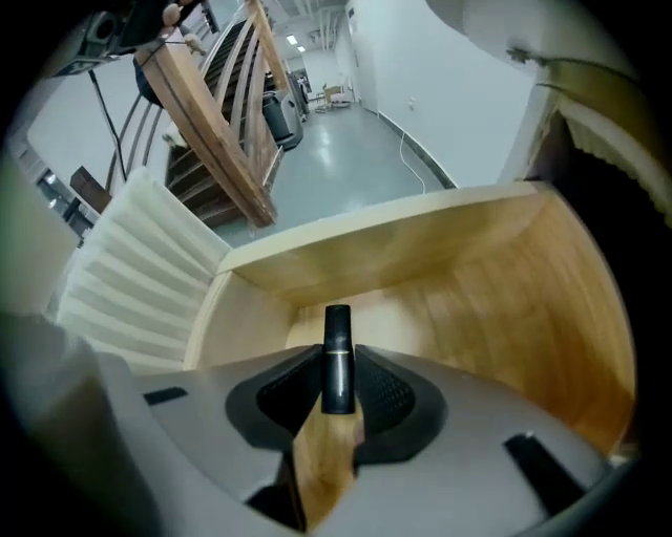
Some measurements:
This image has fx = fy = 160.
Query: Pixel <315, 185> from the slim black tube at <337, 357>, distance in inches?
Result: The distance from pixel <315, 185> to the slim black tube at <337, 357> is 51.2 in.
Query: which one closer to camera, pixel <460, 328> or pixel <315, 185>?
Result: Of pixel <315, 185> and pixel <460, 328>, the one nearer the lens is pixel <460, 328>.
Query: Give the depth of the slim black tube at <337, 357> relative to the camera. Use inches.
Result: The distance between the lens and the slim black tube at <337, 357> is 4.5 in.
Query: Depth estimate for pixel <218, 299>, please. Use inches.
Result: The distance between the lens and pixel <218, 299> is 3.2 in.
